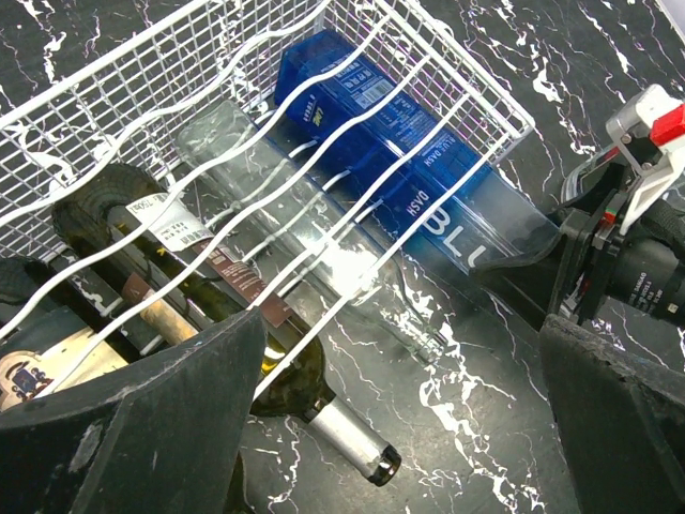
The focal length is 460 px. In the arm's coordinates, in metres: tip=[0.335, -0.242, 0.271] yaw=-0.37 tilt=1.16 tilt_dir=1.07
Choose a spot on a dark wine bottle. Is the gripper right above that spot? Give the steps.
Dark wine bottle: at (12, 372)
Where the gripper would land: (326, 354)
Error right in the image ≈ -0.181 m
Error up in the image ≈ -0.014 m
Image right, in the arm's axes = (cos(yaw), sin(yaw)) = (cos(-0.37), sin(-0.37)) = (0.932, -0.362)
Image up, in the arm's axes = (-sin(yaw), cos(yaw)) = (0.362, 0.932)
Move = error right × image right + error up × image up = -0.181 × (0.932, -0.362) + (-0.014) × (0.362, 0.932) = (-0.174, 0.052) m
Goal = tip + move = (0.335, -0.242) + (-0.174, 0.052) = (0.161, -0.190) m
Distance to move = √((-0.174)² + 0.052²) = 0.182 m
Lined up (within 0.02 m)? 0.182 ≥ 0.02, so no
